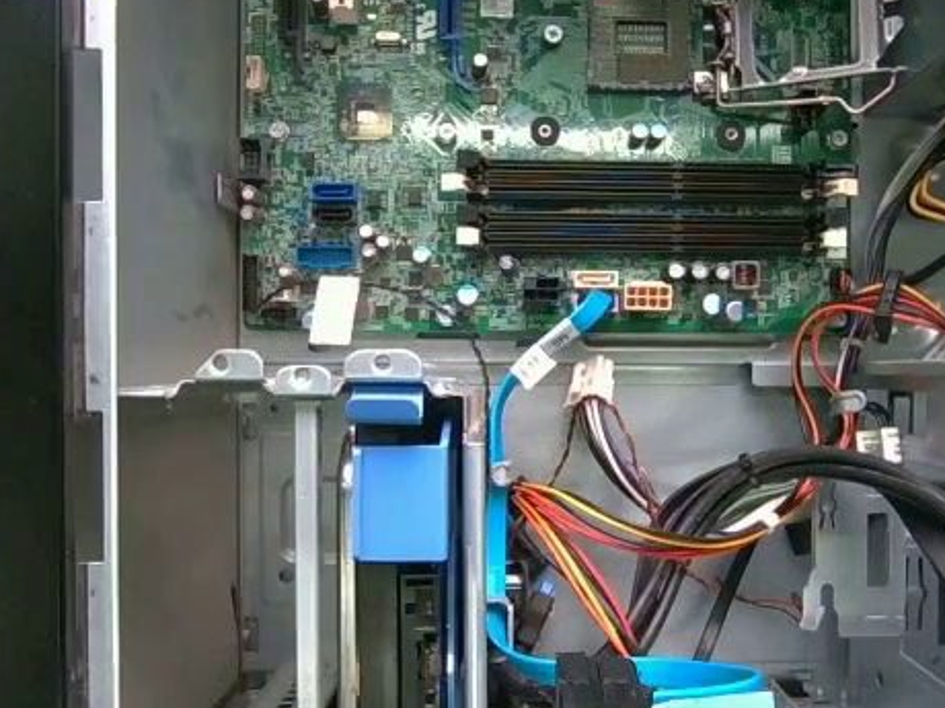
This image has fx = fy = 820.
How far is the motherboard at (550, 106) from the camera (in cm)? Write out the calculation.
Actual size ≈ 24.0 cm
Edge pixels: (243, 106), (843, 106)
Size in pixels = 843 − 243 = 600 px
Distance from the camera = focal length × actual size / size in pixels = 820 × 24.0 / 600 = 32.8 cm
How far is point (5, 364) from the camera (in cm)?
16.4
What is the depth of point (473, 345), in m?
0.331
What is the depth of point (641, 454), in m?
0.337
